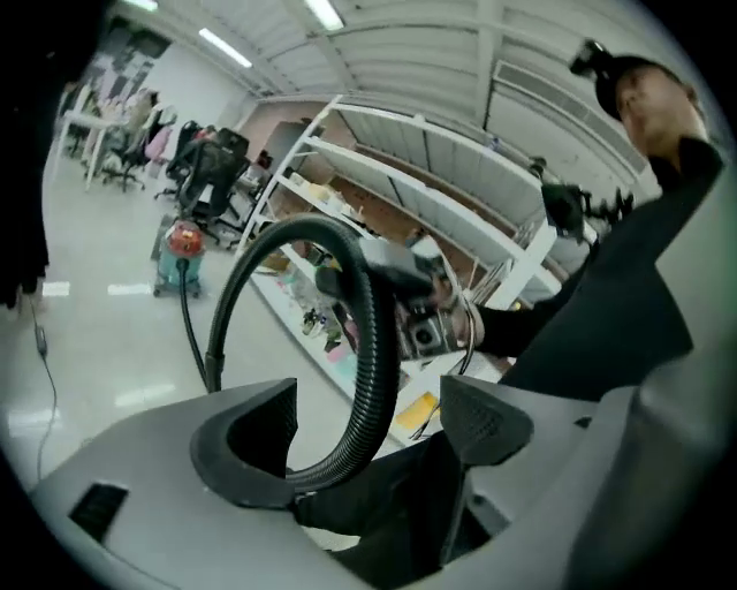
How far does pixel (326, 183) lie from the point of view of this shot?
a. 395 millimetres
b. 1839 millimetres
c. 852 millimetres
b.

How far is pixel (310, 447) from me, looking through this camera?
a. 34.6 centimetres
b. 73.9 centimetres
b.

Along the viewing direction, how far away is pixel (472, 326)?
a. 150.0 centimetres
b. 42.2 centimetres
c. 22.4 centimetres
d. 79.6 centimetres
c.

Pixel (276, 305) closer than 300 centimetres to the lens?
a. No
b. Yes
b.

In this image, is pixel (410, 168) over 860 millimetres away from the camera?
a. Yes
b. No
a.

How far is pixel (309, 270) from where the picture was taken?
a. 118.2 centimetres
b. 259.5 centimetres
a.

